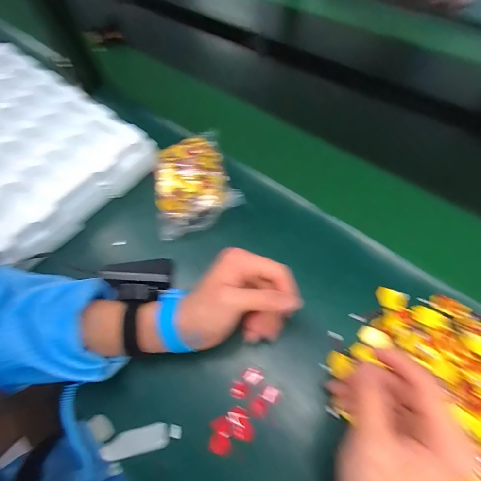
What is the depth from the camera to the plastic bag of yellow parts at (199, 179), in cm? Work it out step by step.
Edge pixels: (159, 235), (245, 196)
Physical size parallel to the image plane ≈ 13.4 cm
Apparent size = √((245 - 159)² + (235 - 196)²) = 94 px
Focal length ≈ 280 px
Distance from the camera = focal length · physical size / apparent size = 280 · 13.4 / 94 = 39.9 cm
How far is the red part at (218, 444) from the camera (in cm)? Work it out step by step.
Edge pixels: (208, 445), (232, 445)
Physical size parallel to the image plane ≈ 2.3 cm
Apparent size = 232 - 208 = 24 px
Distance from the camera = focal length · physical size / apparent size = 280 · 2.3 / 24 = 26.8 cm
